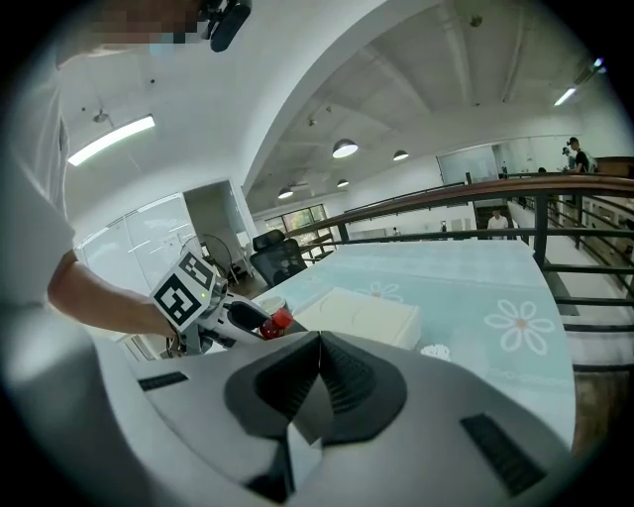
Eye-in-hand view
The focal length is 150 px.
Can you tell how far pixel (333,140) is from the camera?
about 4.15 metres
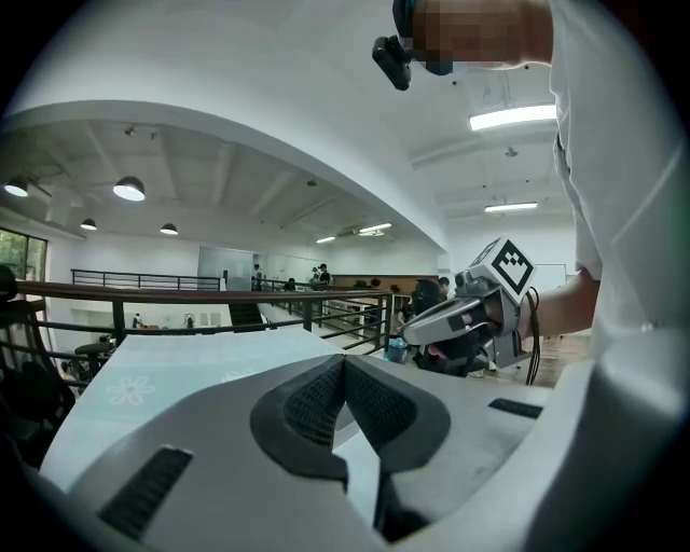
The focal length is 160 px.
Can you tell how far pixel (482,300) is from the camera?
about 0.16 metres
